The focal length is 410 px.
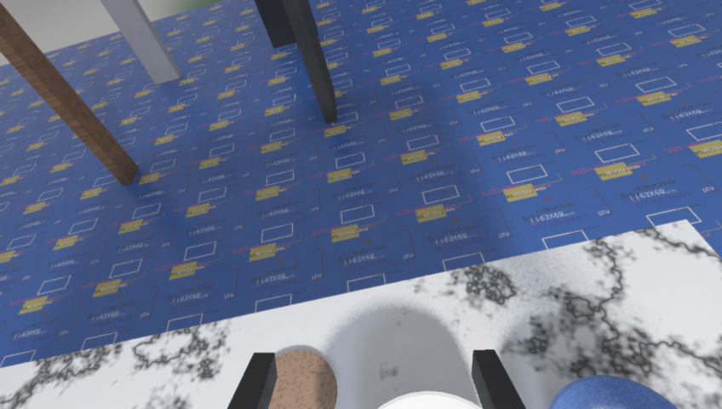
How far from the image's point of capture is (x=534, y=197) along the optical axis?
1.614m

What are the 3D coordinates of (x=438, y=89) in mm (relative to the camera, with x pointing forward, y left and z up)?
(2263, -425, 637)

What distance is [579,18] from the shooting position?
2.419m

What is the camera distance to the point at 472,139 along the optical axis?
1.923 m

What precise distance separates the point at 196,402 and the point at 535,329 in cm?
36.5

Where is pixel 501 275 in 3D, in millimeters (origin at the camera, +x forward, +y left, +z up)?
(460, -157, -80)

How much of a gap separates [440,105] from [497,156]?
1.642 ft

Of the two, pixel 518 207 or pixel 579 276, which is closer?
pixel 579 276

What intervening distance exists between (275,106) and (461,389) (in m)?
2.373

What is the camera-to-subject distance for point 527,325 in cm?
41.7

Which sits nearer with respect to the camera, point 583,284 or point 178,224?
point 583,284

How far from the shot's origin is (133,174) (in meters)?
2.345

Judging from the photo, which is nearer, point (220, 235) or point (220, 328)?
point (220, 328)

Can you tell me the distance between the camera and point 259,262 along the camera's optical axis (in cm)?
171.1

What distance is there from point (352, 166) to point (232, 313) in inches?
33.86

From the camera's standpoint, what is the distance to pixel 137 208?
7.080 feet

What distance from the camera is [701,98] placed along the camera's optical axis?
176.5 cm
